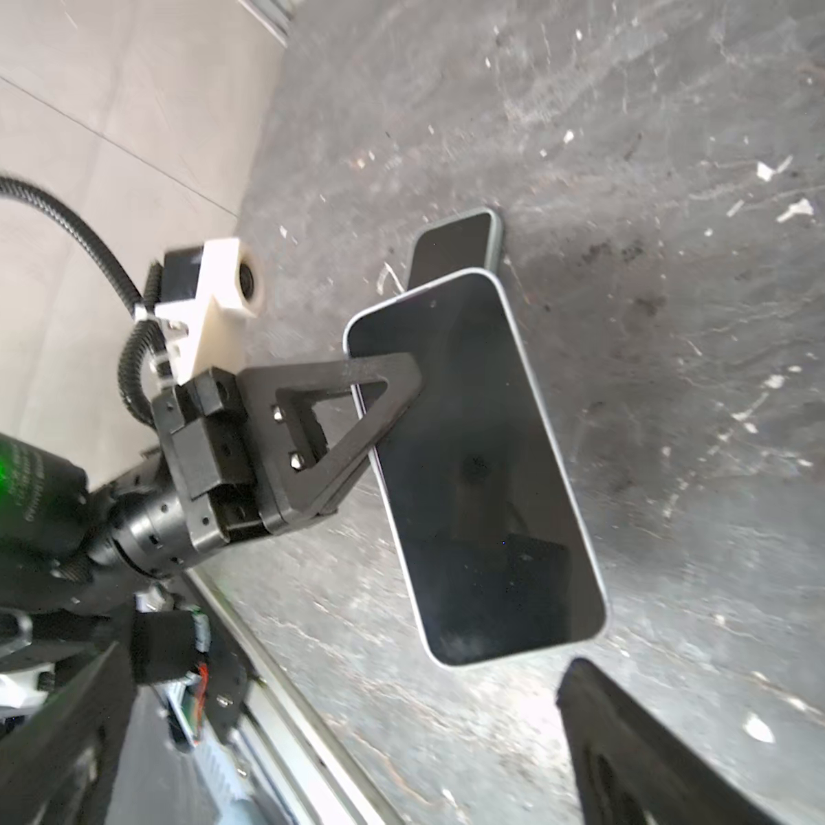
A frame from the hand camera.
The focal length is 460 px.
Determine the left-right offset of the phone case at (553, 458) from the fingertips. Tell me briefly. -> Measured left/right from the fingertips, the phone case at (553, 458) sits 8.5 centimetres to the right.
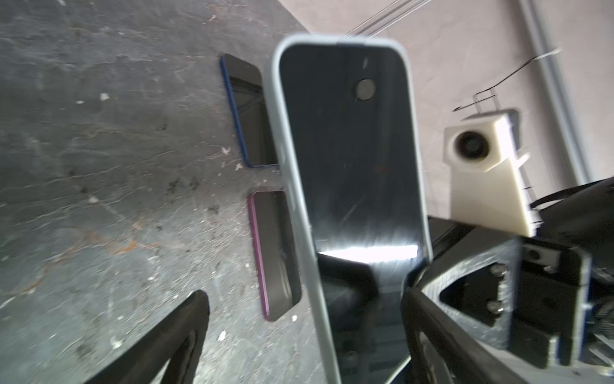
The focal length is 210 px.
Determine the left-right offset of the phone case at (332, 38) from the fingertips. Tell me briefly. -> Measured left/right from the fingertips, the phone case at (332, 38) sits 1.1 centimetres to the right.
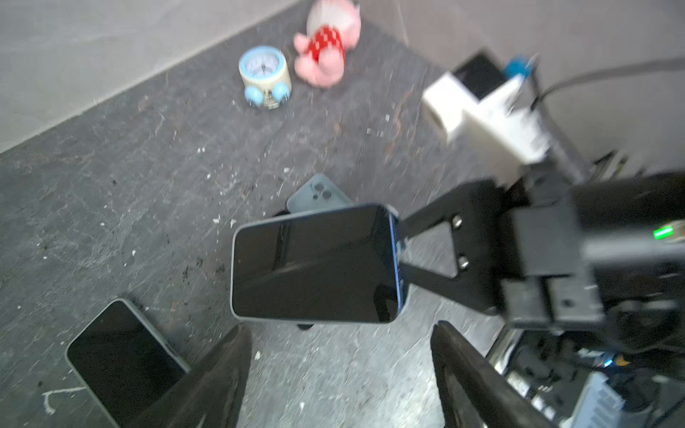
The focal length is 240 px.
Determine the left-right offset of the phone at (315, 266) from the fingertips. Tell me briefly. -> Measured left/right from the fingertips, the phone at (315, 266) sits 1.8 centimetres to the left.
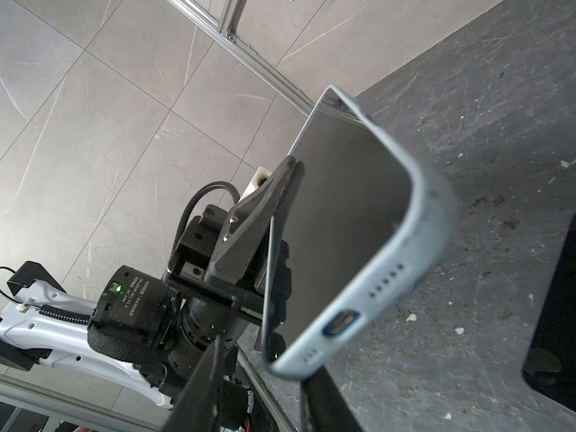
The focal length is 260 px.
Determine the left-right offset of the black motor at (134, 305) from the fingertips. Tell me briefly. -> Measured left/right from the fingertips, the black motor at (134, 305) sits 10.0 centimetres to the left.
